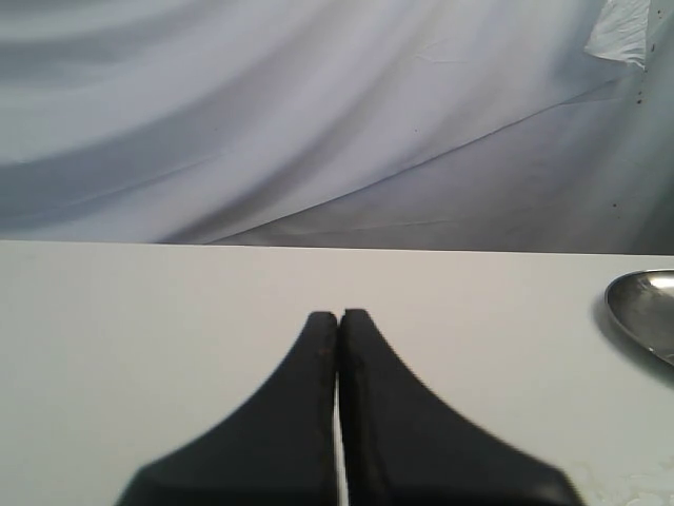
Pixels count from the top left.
the point at (86, 288) observed depth (mm)	468
camera proximity the point at (90, 261) vs the point at (151, 344)	point at (151, 344)
larger camera distance the point at (297, 256) or the point at (173, 79)	point at (173, 79)
deeper object, the point at (150, 149) vs the point at (530, 369)	point at (150, 149)
the point at (151, 344) ↔ the point at (530, 369) distance (mm)	279
